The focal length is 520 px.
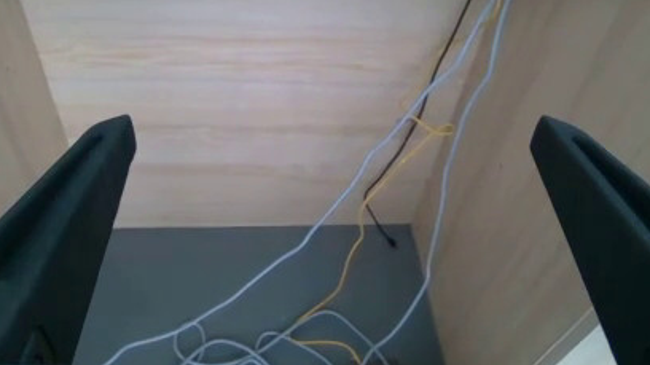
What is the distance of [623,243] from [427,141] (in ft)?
3.231

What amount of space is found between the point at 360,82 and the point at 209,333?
570mm

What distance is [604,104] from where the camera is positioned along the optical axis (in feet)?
2.075

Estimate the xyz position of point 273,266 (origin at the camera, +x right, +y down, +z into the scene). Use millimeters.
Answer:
(-112, 183, 1169)

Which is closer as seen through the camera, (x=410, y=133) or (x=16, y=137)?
(x=16, y=137)

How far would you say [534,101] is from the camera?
76.9cm

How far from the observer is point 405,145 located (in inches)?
42.51

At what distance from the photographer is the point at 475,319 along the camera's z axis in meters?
0.966

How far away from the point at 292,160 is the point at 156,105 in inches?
11.32

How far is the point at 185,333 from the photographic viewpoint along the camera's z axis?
1.066 metres

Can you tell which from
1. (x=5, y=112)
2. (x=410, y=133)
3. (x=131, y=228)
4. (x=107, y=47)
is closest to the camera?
(x=5, y=112)

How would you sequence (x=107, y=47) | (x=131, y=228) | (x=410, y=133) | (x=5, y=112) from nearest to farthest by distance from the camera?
(x=5, y=112) → (x=107, y=47) → (x=410, y=133) → (x=131, y=228)

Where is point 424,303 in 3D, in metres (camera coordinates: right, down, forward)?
(0.208, 0.255, 1.163)

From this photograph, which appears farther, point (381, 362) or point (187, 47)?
point (381, 362)

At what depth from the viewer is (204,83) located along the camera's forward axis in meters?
0.922

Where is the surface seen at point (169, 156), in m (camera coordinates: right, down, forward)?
(-0.304, -0.048, 1.043)

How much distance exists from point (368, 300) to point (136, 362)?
47.5cm

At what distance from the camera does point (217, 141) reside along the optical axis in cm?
102.6

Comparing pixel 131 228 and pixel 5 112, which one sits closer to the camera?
pixel 5 112

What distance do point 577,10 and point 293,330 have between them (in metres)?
0.760

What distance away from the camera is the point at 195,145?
3.384 feet

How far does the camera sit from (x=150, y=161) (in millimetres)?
1049

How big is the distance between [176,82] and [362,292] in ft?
1.904
